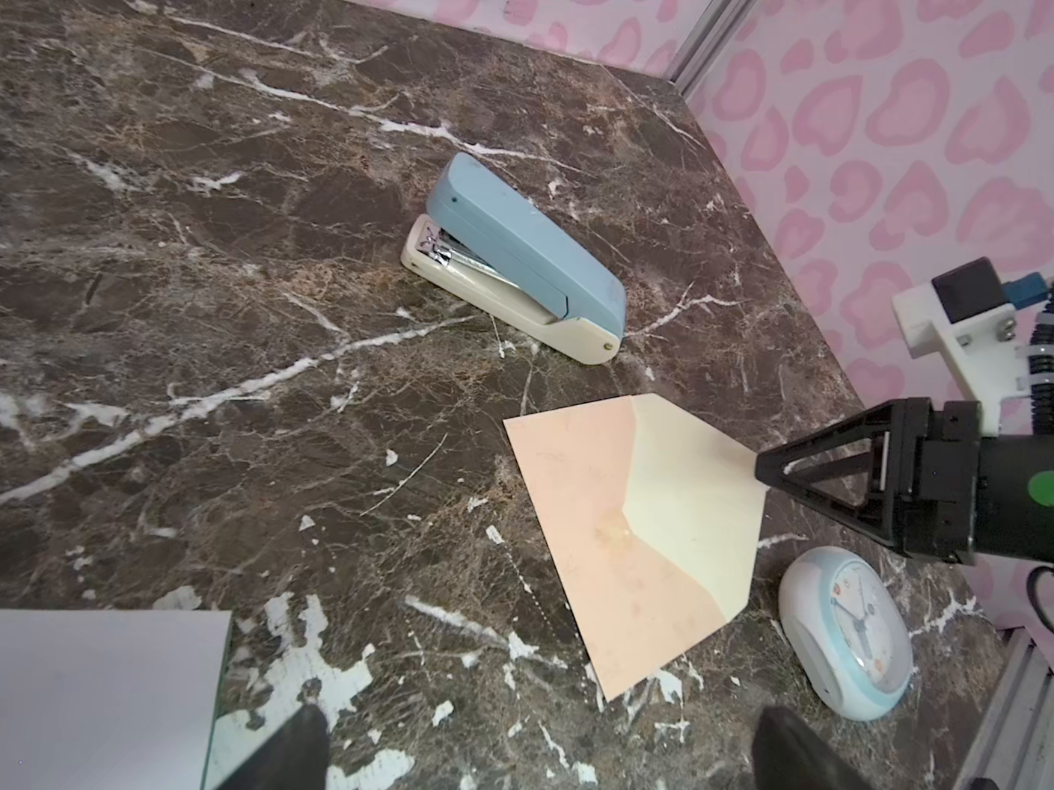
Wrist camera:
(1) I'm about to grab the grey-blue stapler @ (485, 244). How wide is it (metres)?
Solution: 0.07 m.
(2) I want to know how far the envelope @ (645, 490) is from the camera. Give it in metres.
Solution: 0.34 m.
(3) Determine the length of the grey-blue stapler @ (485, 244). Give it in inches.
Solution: 5 in.
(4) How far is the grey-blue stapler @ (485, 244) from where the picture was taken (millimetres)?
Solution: 296 mm.
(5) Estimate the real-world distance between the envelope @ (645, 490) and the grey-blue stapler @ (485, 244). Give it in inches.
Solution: 7 in.
